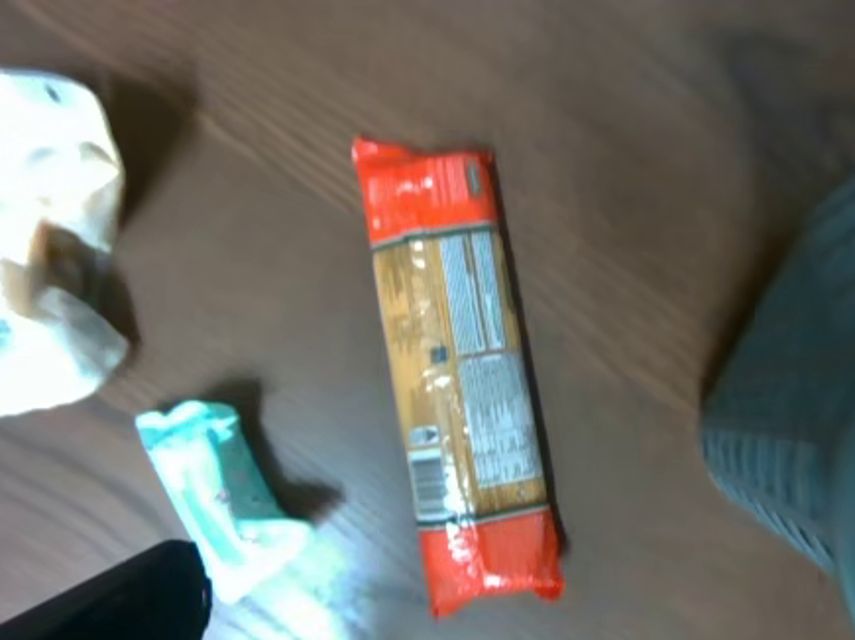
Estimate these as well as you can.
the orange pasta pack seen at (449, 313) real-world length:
28.1 centimeters
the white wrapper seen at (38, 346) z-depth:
36.7 centimeters
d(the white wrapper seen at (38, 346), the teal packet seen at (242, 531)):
16.0 centimeters
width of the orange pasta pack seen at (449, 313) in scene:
8.3 centimeters
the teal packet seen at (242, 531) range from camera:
37.2 centimeters
